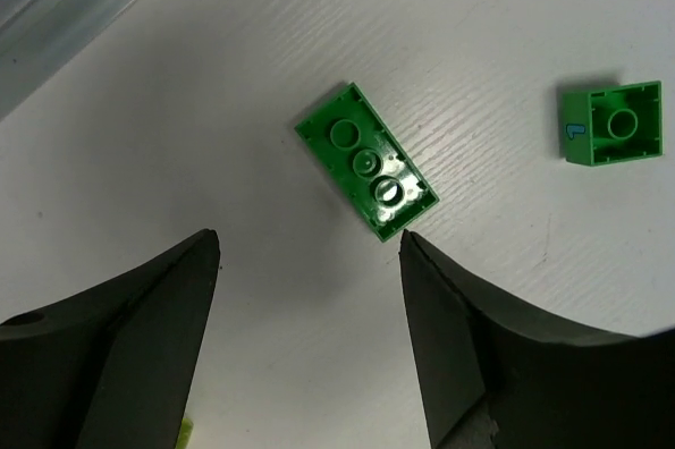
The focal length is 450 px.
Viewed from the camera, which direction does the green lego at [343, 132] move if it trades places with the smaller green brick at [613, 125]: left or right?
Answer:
right
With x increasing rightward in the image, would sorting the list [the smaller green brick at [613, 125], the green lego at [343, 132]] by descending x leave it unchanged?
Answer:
yes
